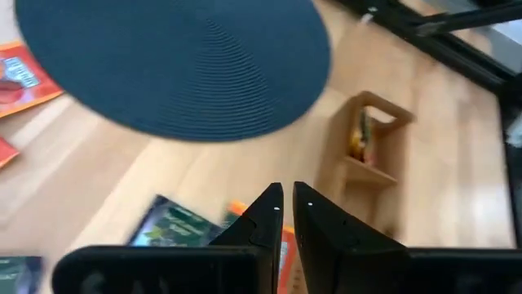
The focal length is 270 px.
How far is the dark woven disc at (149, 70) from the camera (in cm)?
31.5
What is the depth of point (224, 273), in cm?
3.6
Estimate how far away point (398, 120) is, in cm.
30.4
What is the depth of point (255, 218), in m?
0.072
